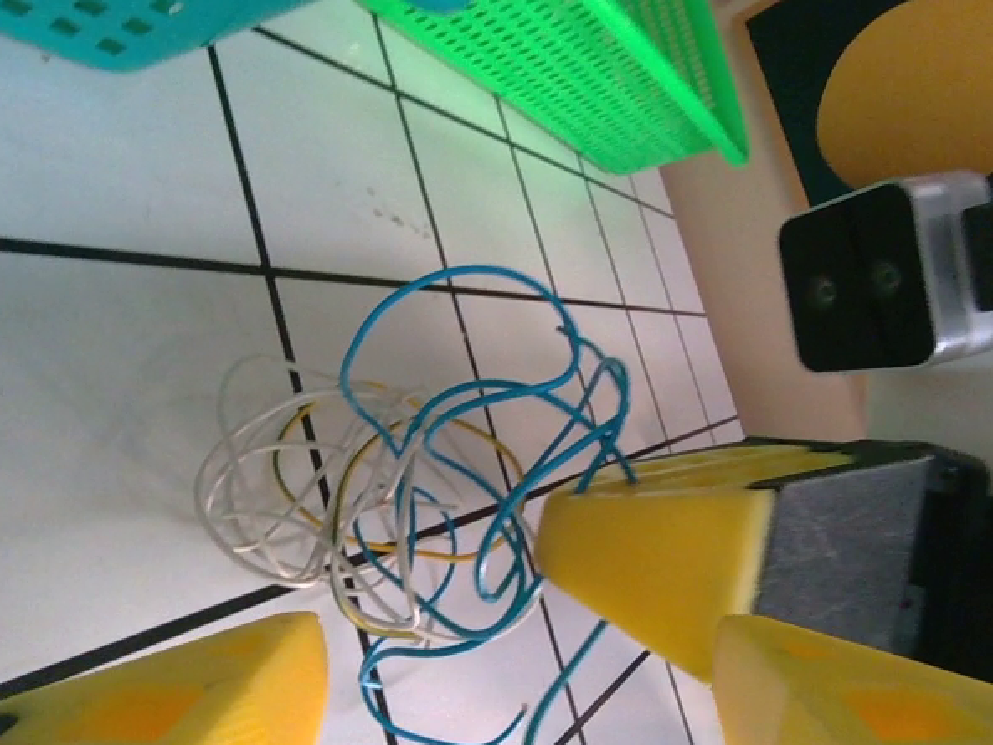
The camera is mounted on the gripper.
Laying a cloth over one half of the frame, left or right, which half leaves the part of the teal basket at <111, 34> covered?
left
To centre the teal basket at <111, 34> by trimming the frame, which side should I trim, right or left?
right
